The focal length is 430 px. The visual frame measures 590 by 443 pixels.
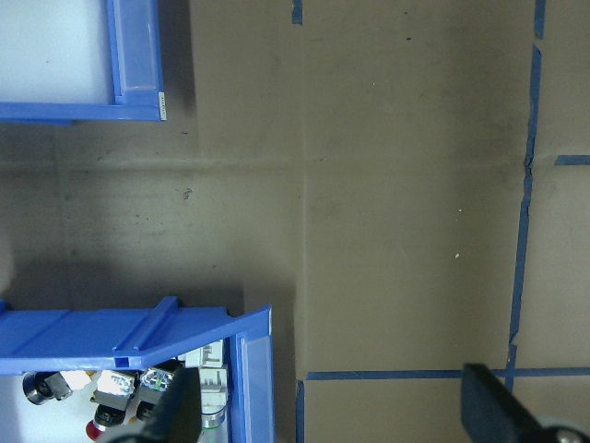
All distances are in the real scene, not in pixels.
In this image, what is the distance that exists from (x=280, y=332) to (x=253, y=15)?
0.332 metres

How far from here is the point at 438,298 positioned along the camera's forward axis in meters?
0.470

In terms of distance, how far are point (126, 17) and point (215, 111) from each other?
112mm

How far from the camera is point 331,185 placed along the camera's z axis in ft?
1.465

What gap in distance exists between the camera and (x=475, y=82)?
1.408 feet

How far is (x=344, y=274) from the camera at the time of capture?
0.464 meters

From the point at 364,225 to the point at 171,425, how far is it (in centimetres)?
36.0

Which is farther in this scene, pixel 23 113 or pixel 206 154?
pixel 206 154

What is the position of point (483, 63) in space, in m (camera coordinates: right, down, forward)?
(0.185, -0.158, 0.426)

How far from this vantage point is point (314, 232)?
17.93 inches

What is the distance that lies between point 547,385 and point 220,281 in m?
0.393

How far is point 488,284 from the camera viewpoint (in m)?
0.468

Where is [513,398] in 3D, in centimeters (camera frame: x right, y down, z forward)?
(6.1, 5.0, 12.0)

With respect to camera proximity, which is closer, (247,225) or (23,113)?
(23,113)

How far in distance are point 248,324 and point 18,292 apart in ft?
0.884

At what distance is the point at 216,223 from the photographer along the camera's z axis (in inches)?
17.82

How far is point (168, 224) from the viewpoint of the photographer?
0.452 m

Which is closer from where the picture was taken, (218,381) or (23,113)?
(23,113)

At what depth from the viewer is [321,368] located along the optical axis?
0.484 m

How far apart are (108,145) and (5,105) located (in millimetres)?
99

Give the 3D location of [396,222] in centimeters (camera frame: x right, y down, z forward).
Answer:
(10.5, 0.2, 45.4)
